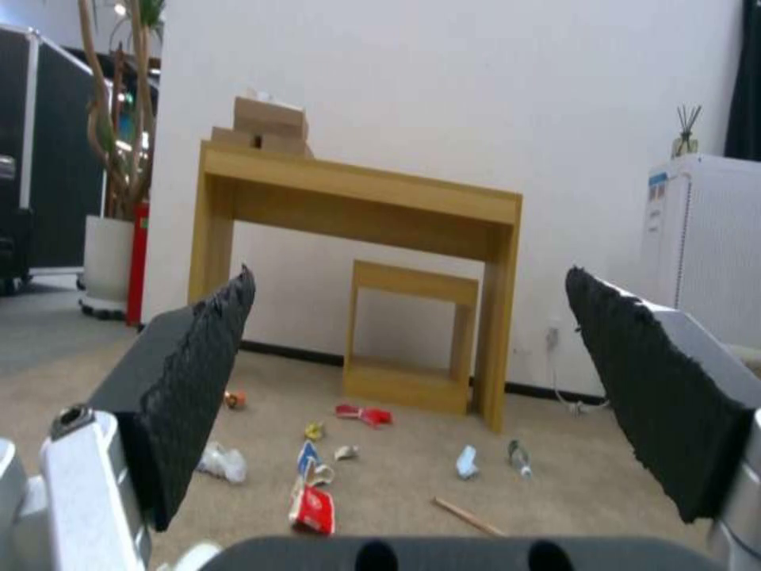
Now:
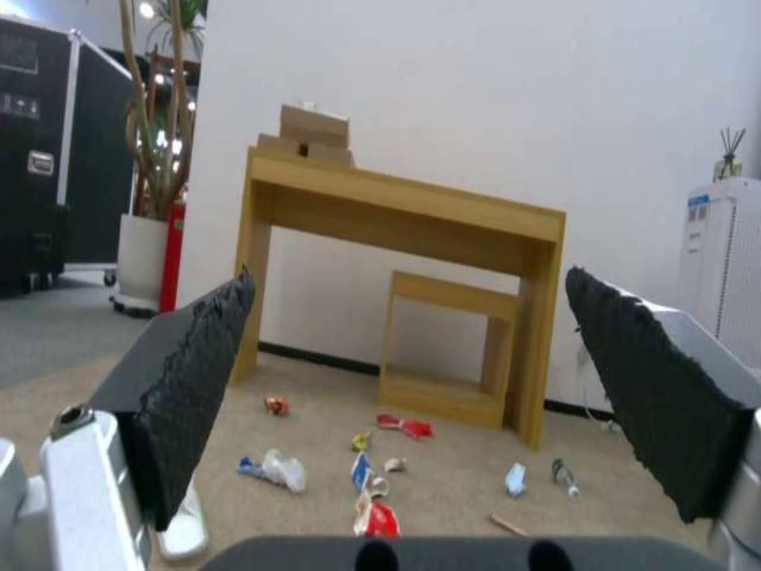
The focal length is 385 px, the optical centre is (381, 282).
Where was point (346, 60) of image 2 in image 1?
[308, 51]
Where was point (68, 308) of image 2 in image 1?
[33, 312]
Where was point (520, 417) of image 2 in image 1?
[484, 402]
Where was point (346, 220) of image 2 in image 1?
[308, 211]
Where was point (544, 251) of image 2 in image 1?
[504, 234]
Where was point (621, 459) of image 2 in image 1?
[583, 439]
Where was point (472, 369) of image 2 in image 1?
[441, 356]
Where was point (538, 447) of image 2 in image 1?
[500, 431]
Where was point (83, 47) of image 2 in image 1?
[43, 46]
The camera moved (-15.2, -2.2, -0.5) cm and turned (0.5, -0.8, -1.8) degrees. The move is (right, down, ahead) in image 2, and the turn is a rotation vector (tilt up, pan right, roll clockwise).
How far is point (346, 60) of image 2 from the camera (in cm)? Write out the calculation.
Same point in image 1: (308, 51)
Lens distortion: small, but non-square pixels can throw off triangulation
Depth by eye ≈ 218.2 cm
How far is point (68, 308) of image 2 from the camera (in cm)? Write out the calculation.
Same point in image 1: (33, 312)
Lens distortion: small
Without the rotation = (33, 312) rotated by (-0.5, 0.8, 1.8) degrees = (42, 304)
Parallax in x = 42 - 68 = -26 px
Pixels from centre = 42 - 381 = -339 px
Depth = (focal length × move right - pixels from centre × move ahead) / parallax = (385 × (-15.2) - (-339) × (-0.5)) / (-26) = (-5852 - 169.5) / (-26) = -6021.5 / (-26) = 231.6 cm
